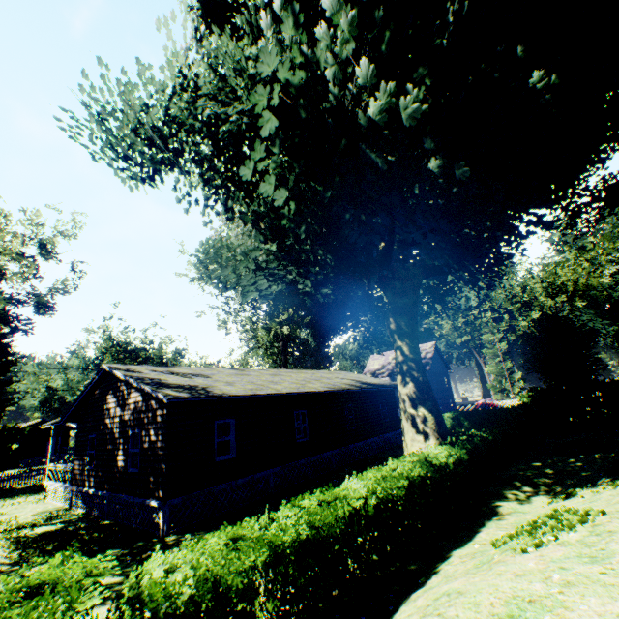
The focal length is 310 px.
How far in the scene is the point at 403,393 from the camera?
15.0 metres

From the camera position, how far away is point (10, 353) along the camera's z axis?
26.9 meters

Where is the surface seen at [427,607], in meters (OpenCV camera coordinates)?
(1.62, 4.09, 4.24)

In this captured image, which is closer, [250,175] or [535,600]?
[535,600]

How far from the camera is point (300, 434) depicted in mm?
19984

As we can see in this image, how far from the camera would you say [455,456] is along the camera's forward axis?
1009cm

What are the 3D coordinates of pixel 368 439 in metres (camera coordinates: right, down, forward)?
(4.16, 9.10, 21.64)

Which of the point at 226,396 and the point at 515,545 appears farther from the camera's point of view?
the point at 226,396

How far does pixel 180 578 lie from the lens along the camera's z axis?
13.2 feet

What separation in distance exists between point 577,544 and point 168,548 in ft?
33.6

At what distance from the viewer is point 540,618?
3170 millimetres

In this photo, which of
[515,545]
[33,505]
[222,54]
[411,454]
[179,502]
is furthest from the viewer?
[33,505]

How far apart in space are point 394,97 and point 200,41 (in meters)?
6.12

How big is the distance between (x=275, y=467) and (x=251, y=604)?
11276 mm

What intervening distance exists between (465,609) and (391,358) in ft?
160

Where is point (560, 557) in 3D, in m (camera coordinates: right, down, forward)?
(3.33, 3.29, 4.11)

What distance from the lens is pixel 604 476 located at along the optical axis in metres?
9.55

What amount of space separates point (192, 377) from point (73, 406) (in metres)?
7.93

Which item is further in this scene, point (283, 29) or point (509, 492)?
point (509, 492)

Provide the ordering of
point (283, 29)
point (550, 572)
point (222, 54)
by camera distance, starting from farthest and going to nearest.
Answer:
point (222, 54), point (283, 29), point (550, 572)

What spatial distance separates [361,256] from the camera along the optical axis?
11641 millimetres

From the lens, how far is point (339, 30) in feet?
22.6

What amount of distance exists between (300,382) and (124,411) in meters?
9.18
